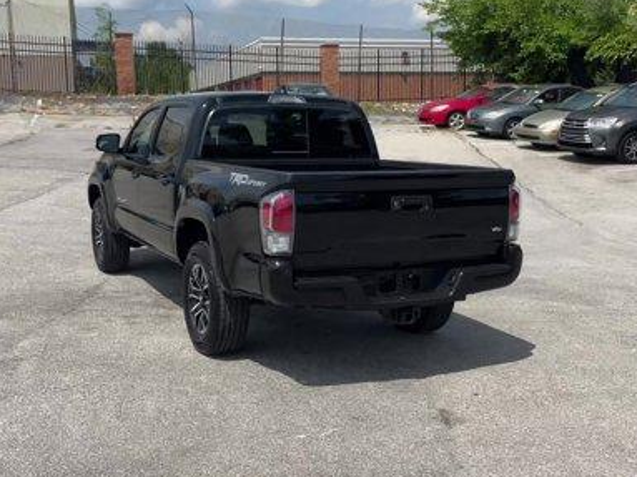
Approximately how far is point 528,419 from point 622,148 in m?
14.7

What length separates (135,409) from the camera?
511cm

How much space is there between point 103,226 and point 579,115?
13170 millimetres

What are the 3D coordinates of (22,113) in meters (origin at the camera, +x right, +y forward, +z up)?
(-9.22, 28.18, 3.88)

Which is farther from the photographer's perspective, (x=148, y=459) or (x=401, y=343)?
(x=401, y=343)

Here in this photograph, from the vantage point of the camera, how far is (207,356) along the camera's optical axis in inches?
241

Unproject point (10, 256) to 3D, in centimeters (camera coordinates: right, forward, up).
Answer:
(-321, 941, -19)

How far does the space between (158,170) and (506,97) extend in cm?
1953

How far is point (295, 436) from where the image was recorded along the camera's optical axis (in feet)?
15.6

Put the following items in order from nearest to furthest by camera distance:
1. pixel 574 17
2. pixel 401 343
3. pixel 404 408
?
1. pixel 404 408
2. pixel 401 343
3. pixel 574 17

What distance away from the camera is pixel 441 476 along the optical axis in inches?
168

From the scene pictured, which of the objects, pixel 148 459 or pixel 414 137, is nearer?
pixel 148 459

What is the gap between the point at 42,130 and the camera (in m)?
24.6

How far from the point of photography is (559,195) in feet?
51.7

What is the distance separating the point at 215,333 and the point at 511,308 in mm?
2993

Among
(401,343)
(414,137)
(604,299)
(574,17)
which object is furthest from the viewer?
(574,17)

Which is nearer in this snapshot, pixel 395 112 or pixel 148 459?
pixel 148 459

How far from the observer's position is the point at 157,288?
8.15 meters

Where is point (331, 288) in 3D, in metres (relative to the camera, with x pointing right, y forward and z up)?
(0.08, 5.38, -0.30)

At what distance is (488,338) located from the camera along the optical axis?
22.3ft

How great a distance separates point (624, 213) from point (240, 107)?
8.75 m

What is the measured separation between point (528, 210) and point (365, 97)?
24338 millimetres

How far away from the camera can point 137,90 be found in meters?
34.1
